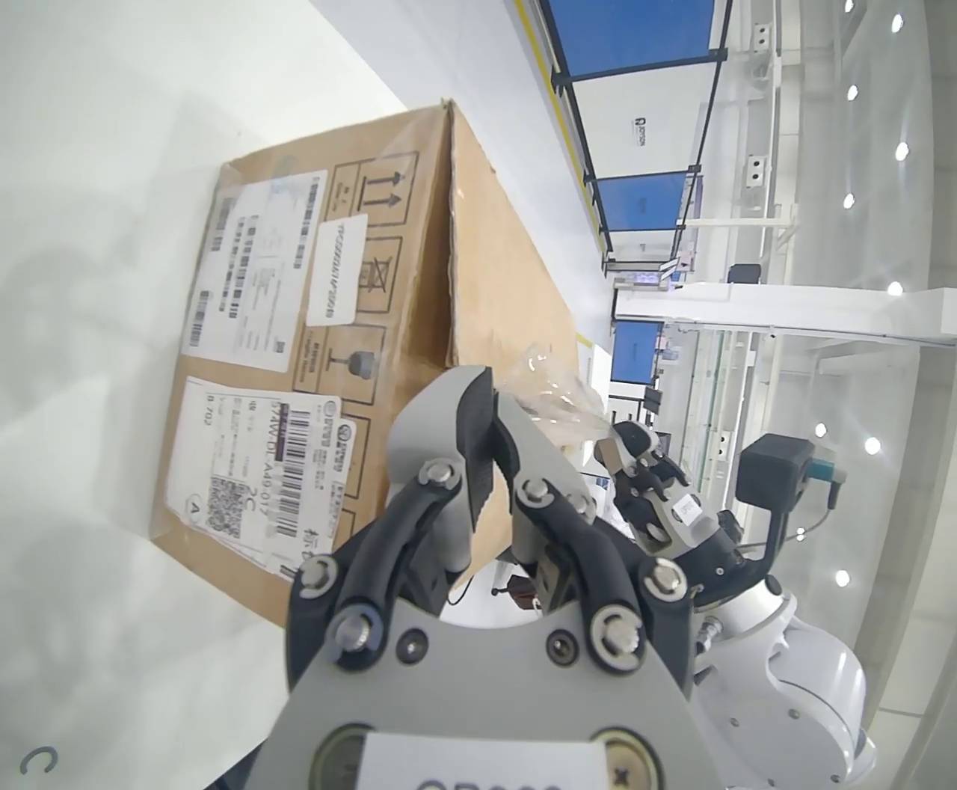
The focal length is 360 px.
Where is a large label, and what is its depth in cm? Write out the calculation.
Location: (253, 260)
Opposite edges: (234, 364), (271, 179)
Apparent span = √((271 − 234)² + (364 − 179)²) = 189 px
True span ≈ 10.2 cm
Depth = focal length × true span / apparent span = 360 × 10.2 / 189 = 19.4 cm
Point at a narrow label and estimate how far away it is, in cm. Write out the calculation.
Location: (341, 270)
Opposite edges: (328, 325), (343, 218)
Apparent span = √((343 − 328)² + (325 − 218)²) = 108 px
True span ≈ 5.0 cm
Depth = focal length × true span / apparent span = 360 × 5.0 / 108 = 16.7 cm
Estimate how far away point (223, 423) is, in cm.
17.7
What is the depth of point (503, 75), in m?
1.808
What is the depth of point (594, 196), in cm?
413.4
